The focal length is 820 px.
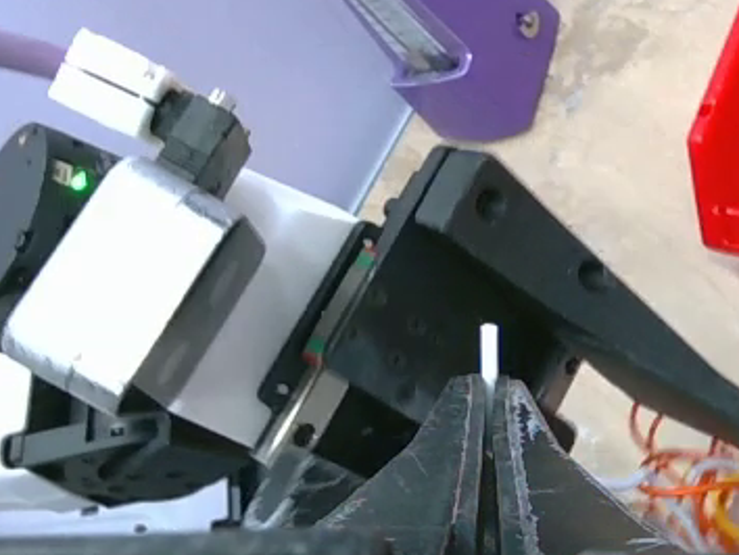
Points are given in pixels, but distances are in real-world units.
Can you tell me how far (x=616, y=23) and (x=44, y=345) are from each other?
19.50 inches

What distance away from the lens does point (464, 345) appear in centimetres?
19.4

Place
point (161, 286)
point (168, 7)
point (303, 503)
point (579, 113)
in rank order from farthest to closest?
point (168, 7), point (579, 113), point (303, 503), point (161, 286)

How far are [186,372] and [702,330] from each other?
1.113ft

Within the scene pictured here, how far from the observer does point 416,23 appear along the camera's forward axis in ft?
1.77

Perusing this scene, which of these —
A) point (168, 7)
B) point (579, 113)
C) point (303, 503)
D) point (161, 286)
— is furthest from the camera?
point (168, 7)

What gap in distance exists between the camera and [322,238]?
197 mm

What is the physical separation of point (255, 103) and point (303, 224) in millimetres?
517

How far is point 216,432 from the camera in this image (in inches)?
7.86

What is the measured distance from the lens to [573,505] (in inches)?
3.29

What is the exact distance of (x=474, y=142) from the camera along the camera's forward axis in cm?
62.5

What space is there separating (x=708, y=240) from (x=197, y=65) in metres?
0.42

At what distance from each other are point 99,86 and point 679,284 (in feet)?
1.23

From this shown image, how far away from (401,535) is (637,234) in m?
0.44

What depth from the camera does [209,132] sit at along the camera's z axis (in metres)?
0.15

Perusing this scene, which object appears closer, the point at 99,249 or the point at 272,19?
the point at 99,249

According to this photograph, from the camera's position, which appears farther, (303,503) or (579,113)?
(579,113)

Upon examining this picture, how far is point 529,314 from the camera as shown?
0.20 m

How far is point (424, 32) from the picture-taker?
545mm

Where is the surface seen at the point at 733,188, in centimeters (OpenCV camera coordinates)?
(18.9, -4.7, 40.6)

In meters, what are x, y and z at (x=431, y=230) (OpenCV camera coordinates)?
(0.014, -0.010, 0.184)

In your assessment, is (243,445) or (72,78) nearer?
(72,78)

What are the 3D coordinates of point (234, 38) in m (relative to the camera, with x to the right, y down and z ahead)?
(-0.101, -0.184, 0.661)
